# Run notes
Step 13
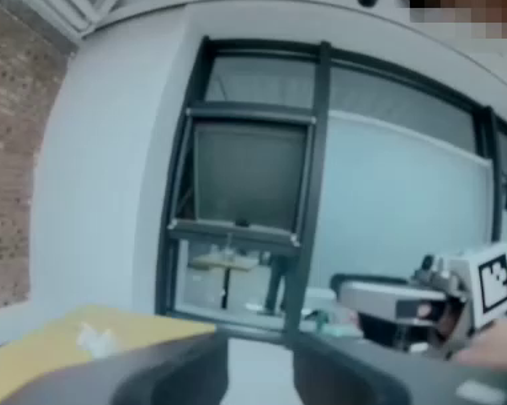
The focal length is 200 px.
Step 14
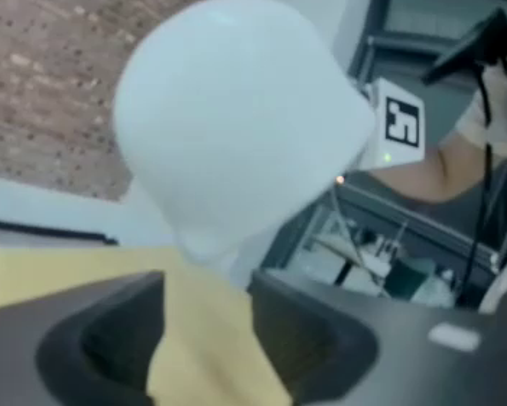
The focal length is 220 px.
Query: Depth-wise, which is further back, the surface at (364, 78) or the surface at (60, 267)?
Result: surface at (364, 78)
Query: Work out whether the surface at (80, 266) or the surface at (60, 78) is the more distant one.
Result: surface at (60, 78)
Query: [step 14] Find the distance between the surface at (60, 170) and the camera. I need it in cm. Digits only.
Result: 112
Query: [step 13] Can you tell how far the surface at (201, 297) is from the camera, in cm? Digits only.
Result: 144
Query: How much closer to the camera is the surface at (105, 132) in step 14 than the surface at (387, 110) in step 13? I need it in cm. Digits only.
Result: 23
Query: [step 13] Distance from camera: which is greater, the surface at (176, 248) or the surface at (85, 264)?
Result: surface at (176, 248)
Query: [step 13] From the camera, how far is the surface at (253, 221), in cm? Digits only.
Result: 150
